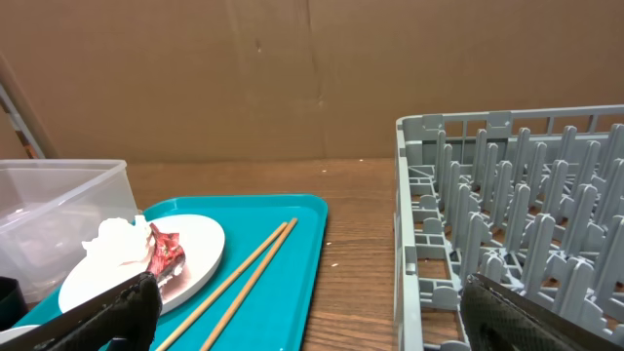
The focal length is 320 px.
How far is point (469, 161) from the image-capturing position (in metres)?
0.49

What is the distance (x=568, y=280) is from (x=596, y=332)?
76 millimetres

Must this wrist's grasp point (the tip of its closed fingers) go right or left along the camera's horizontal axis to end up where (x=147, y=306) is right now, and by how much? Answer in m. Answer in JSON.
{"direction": "left", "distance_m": 0.045}

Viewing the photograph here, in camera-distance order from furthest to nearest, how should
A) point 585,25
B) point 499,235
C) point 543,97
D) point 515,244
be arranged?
point 543,97 > point 585,25 > point 499,235 > point 515,244

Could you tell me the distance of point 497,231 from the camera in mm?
370

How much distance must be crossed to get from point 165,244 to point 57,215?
129 mm

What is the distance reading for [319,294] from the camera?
1.074ft

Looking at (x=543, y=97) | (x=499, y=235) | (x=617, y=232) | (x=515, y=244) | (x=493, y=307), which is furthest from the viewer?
(x=543, y=97)

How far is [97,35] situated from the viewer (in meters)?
0.65

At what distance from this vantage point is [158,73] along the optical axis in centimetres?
64.8

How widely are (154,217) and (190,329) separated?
0.26m

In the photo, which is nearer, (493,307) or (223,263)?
(493,307)

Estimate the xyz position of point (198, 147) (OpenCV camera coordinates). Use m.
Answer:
(-0.248, -0.059, 0.706)

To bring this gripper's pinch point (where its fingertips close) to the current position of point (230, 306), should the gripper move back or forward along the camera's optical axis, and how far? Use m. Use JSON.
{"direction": "forward", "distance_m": 0.224}

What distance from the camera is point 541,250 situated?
257mm

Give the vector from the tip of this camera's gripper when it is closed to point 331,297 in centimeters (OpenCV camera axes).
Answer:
(2.3, 9.2, 22.8)

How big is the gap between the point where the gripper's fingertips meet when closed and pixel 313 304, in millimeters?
243

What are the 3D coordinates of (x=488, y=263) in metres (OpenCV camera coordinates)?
(0.124, 0.062, 0.216)

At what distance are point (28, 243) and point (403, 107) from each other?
56.3cm

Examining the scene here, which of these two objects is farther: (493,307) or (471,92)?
(471,92)

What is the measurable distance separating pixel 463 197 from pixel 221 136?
1.677 feet

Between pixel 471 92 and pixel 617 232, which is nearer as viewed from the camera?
pixel 617 232

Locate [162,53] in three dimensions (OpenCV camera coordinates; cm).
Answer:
(-29.2, -24.0, 62.5)

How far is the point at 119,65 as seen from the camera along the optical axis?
2.182 feet

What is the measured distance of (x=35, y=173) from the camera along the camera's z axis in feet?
1.77

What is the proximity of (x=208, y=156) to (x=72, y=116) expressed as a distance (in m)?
0.37

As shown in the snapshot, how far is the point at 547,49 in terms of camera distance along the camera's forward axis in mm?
479
